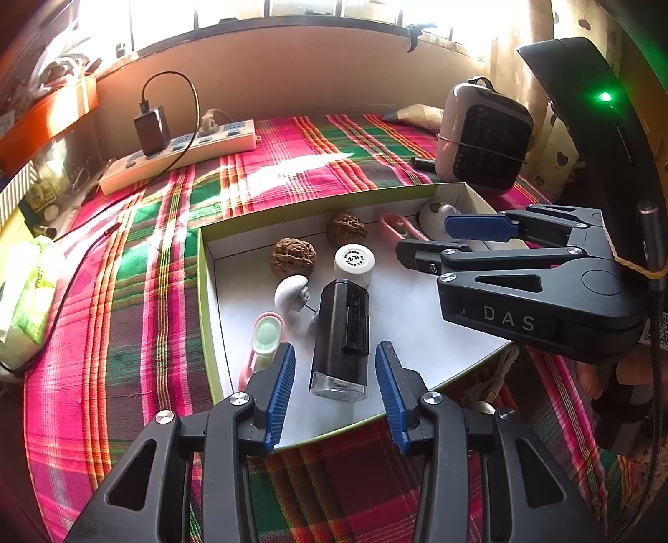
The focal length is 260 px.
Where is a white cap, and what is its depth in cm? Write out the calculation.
Position in the image: (354, 261)
Edge pixels: (334, 256), (373, 269)
Size in pixels = √((373 - 334)² + (269 - 256)²) = 41 px
Physical size ≈ 2.6 cm
Distance from the camera = focal length × physical size / size in pixels = 260 × 2.6 / 41 = 16.5 cm
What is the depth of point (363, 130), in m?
0.375
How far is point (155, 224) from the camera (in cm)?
21.1
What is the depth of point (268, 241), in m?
0.191
